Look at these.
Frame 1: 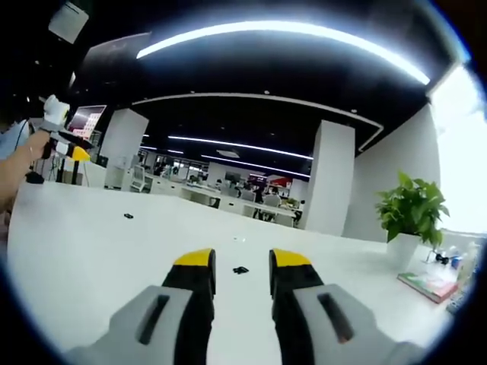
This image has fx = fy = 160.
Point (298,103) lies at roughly 2.36 m from the camera.
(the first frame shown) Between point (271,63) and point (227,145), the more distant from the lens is point (227,145).
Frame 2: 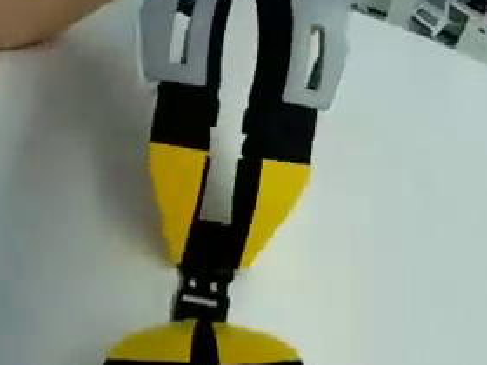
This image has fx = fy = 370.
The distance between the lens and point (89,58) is 0.25 m.
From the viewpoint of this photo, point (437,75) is 0.47 m away.
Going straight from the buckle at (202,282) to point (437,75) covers 0.49 m.
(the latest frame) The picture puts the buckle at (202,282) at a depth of 0.14 m.
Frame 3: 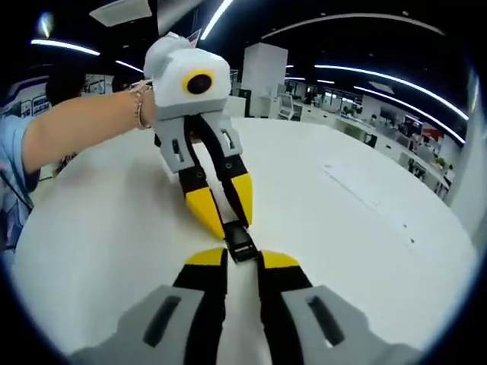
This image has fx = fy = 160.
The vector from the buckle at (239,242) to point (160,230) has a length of 0.08 m.
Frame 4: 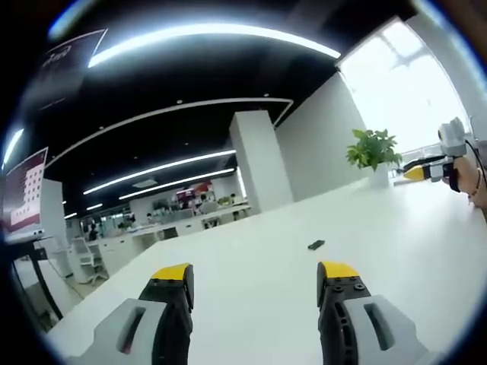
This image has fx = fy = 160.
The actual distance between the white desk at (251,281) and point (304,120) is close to 3.37 m.
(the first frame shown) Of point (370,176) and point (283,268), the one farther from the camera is point (370,176).
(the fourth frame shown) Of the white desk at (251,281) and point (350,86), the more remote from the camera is point (350,86).
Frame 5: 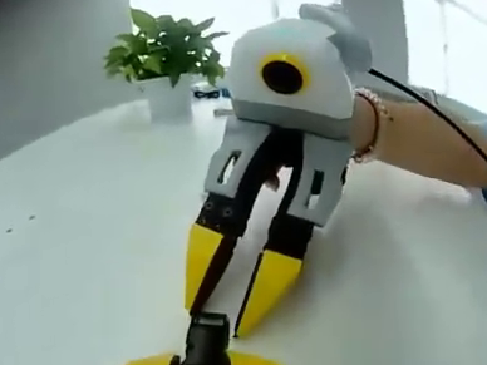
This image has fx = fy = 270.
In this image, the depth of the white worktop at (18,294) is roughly 0.13 m.
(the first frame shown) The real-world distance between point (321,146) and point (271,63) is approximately 1.61 m.
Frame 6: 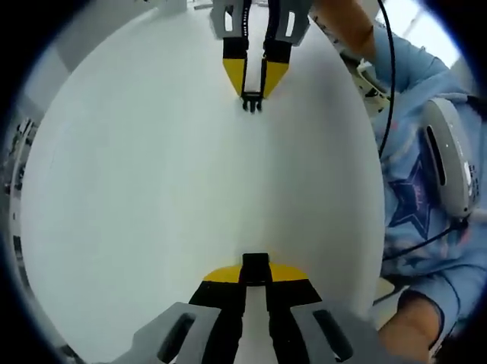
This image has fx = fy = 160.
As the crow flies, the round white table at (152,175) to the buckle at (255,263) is 0.12 m.
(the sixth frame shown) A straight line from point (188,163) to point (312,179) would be 0.11 m long.
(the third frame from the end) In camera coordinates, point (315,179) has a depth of 3.11 m.
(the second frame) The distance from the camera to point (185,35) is 0.11 m.
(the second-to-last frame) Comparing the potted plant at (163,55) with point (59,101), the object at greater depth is point (59,101).
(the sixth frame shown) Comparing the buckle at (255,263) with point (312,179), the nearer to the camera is the buckle at (255,263).
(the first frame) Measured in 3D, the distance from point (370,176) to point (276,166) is 2.55 m.
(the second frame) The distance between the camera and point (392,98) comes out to 0.34 m.
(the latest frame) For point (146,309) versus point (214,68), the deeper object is point (214,68).
